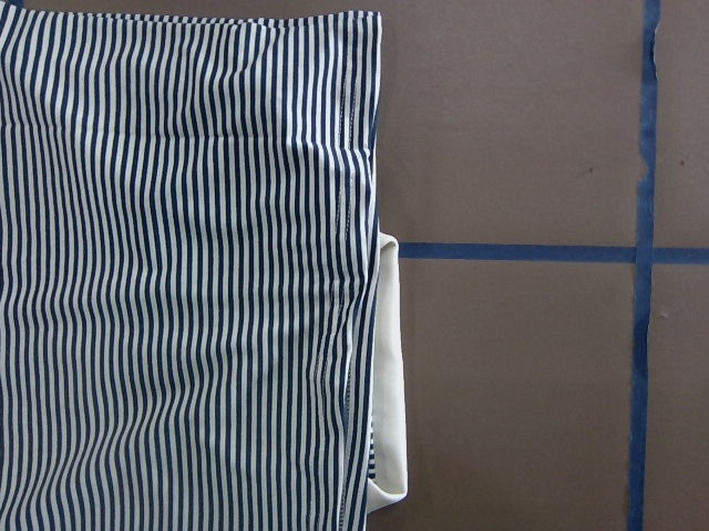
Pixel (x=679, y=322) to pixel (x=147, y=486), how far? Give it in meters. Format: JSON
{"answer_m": 0.341}
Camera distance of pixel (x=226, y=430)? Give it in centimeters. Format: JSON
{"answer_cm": 30.8}
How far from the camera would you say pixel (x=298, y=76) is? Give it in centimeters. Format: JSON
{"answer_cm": 30.6}
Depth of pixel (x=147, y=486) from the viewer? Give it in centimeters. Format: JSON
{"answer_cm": 31.1}
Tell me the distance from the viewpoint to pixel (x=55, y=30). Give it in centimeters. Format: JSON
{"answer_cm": 31.5}
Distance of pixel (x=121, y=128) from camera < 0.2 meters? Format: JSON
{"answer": false}
